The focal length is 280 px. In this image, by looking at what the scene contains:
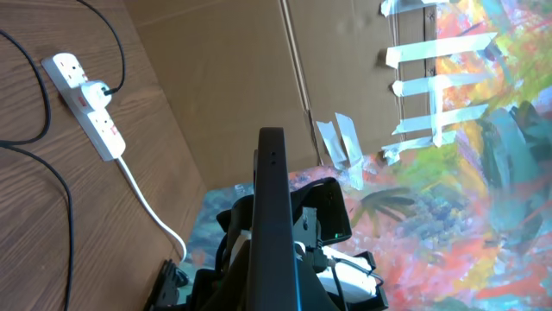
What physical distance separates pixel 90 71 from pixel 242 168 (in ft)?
1.86

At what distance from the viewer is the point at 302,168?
40.80 inches

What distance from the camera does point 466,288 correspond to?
1.35 metres

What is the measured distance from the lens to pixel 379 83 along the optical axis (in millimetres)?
902

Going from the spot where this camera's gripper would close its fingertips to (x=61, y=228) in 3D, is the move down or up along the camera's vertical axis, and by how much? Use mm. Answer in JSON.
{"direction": "down", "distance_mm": 79}

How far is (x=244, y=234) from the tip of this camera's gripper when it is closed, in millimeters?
176

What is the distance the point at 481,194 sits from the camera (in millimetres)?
1115

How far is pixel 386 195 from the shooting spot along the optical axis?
1.11 meters

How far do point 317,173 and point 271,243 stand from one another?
98.9 cm

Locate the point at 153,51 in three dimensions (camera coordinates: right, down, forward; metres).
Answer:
(-0.379, -0.320, 0.854)

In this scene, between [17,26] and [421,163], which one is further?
[421,163]

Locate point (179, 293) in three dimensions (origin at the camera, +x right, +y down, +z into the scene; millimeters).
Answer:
(-230, 325, 662)

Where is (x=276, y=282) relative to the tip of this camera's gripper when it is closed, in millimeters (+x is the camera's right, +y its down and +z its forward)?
(1, -4, -29)

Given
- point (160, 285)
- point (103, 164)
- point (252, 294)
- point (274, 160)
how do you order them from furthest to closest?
point (160, 285) → point (103, 164) → point (274, 160) → point (252, 294)

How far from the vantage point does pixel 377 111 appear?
94.5cm

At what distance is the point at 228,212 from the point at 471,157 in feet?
3.48

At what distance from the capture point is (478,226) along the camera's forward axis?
118.8cm

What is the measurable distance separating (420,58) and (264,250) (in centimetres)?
97.2

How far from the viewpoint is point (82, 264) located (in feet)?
1.48

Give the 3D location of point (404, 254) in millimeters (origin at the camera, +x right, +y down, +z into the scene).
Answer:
(572, 441, 1252)

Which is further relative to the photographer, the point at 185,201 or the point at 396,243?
the point at 396,243

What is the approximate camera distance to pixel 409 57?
2.843 feet

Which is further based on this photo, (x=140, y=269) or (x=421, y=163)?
(x=421, y=163)

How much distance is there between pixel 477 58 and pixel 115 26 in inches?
41.80

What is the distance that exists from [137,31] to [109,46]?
183mm

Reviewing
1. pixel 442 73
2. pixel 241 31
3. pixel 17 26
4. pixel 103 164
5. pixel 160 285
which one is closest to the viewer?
pixel 17 26

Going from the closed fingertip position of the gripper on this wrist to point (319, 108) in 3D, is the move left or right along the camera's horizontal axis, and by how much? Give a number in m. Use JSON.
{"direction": "right", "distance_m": 0.143}
